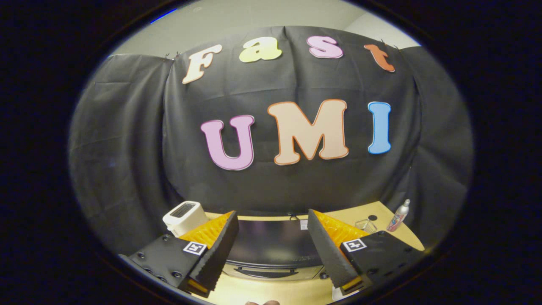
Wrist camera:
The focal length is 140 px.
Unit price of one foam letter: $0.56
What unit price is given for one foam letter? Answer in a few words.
$0.56 per letter
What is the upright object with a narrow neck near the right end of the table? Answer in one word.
Bottle
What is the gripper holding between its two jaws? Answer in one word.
Nothing
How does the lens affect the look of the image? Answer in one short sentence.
The wide fisheye lens curves the scene and leaves dark borders around a rounded view.
Which sits closer to the camera, the spot at (x=203, y=236) or the spot at (x=273, y=254), in this frame?
Should be the spot at (x=203, y=236).
